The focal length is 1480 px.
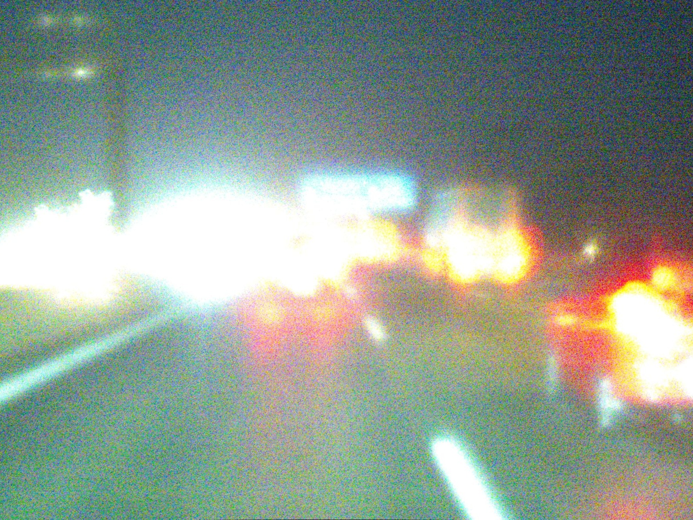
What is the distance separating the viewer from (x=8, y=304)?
19371mm

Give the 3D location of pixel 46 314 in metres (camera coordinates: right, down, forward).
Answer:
(-4.37, 0.79, 21.53)

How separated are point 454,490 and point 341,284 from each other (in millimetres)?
25237

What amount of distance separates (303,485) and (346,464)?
1.04 m

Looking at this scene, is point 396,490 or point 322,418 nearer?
point 396,490

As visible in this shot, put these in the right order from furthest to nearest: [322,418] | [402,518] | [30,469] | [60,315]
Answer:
[60,315], [322,418], [30,469], [402,518]

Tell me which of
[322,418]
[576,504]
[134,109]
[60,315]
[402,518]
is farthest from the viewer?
[134,109]

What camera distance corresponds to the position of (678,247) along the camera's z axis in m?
10.2

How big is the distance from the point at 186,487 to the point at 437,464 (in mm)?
1826

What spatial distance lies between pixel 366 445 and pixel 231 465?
1188 mm

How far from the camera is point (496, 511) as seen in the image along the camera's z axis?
836 cm

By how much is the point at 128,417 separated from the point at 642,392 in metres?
4.63

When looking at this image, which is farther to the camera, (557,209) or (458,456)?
(557,209)

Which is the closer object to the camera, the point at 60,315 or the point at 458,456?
the point at 458,456

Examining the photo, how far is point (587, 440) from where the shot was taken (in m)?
11.4

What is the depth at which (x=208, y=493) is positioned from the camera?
893 cm

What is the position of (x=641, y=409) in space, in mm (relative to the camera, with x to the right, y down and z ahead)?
(2020, 1016, 10201)

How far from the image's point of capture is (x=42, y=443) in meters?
10.8

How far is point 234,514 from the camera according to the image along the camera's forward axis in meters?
8.26

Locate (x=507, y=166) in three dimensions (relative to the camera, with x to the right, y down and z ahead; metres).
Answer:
(6.83, -3.93, 63.06)

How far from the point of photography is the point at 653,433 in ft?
32.7

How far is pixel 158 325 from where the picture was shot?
82.5ft

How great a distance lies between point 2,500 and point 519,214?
2182 inches
